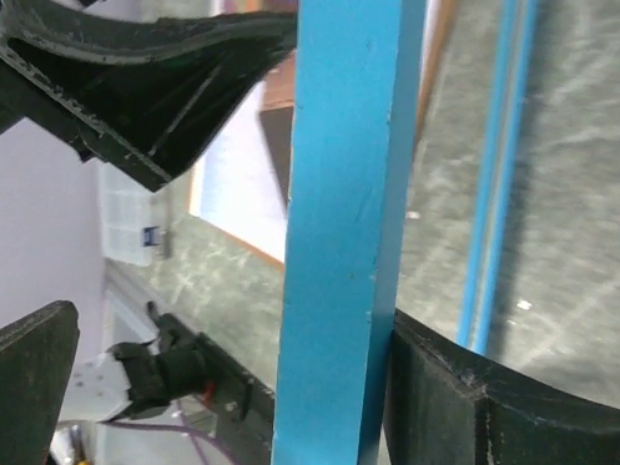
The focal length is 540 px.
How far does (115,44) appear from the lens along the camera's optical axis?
0.154m

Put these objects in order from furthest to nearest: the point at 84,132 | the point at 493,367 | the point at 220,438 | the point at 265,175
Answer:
1. the point at 220,438
2. the point at 265,175
3. the point at 84,132
4. the point at 493,367

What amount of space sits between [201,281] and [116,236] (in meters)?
0.167

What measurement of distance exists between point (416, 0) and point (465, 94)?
13.18 inches

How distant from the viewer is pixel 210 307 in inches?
27.28

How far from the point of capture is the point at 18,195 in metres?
0.735

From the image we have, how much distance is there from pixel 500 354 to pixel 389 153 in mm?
357

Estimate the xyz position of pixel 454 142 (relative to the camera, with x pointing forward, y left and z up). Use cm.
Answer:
(43.9, -11.0, 7.0)

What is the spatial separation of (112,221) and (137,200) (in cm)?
8.5

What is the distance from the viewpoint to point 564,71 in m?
0.381

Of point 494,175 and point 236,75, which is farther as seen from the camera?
point 494,175

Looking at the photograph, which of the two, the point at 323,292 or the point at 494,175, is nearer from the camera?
the point at 323,292

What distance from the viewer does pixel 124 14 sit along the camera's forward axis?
2.487ft

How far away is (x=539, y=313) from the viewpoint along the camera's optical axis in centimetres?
40.6

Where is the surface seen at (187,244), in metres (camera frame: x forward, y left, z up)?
(0.718, 0.167, -0.017)

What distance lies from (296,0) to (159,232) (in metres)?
0.357

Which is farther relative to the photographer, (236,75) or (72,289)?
(72,289)

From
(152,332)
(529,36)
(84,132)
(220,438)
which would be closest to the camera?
(84,132)

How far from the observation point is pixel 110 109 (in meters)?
0.176

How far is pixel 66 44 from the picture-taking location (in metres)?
0.140

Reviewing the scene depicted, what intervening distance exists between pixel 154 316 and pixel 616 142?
62.0cm

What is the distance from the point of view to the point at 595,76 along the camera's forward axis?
1.211 feet

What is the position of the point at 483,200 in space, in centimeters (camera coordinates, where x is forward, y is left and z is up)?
(42.6, -12.8, 2.4)
